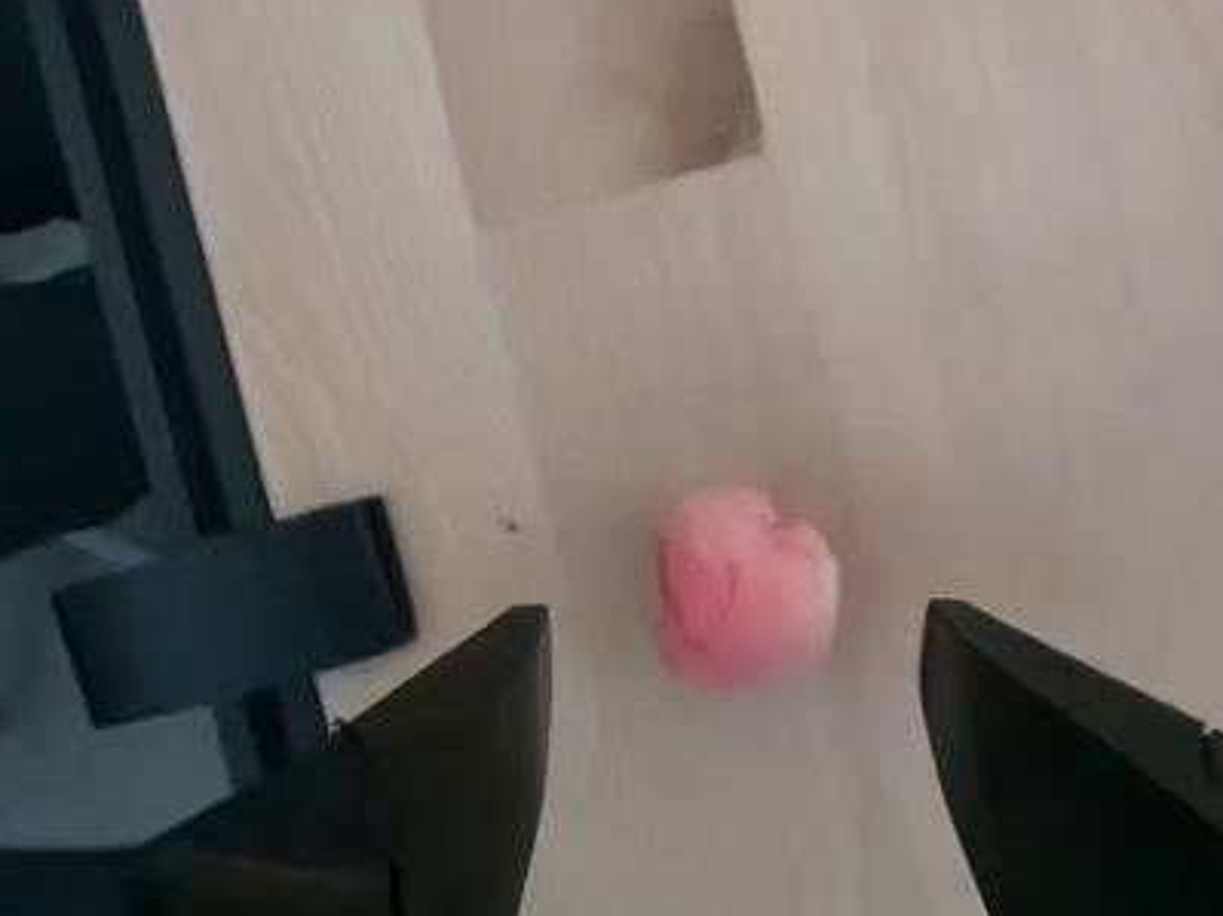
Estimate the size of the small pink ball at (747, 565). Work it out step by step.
True size ≈ 2.7 cm
Edges: (747, 488), (747, 684)
Apparent size = 684 - 488 = 196 px
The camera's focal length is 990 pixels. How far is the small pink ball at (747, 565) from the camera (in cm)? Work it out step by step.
Distance from the camera = focal length * true size / apparent size = 990 * 2.7 / 196 = 13.6 cm
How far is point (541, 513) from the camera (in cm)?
15.6
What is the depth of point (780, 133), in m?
0.150
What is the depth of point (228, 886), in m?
0.040
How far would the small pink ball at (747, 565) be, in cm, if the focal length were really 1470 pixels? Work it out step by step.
Distance from the camera = focal length * true size / apparent size = 1470 * 2.7 / 196 = 20.3 cm
